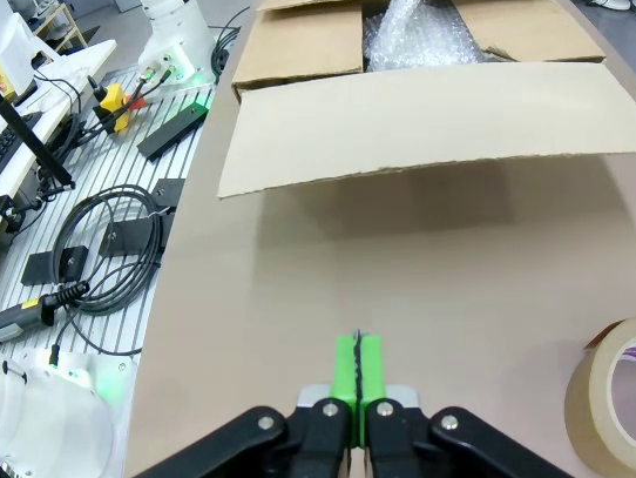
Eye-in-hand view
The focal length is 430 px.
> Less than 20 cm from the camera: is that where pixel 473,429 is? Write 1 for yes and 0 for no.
1
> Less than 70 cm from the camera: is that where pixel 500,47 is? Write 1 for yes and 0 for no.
1
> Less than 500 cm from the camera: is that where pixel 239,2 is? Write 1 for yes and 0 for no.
1
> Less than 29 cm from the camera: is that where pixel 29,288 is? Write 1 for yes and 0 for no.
0
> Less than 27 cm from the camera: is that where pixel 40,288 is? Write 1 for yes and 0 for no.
0
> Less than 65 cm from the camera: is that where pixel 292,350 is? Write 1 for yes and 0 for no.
1
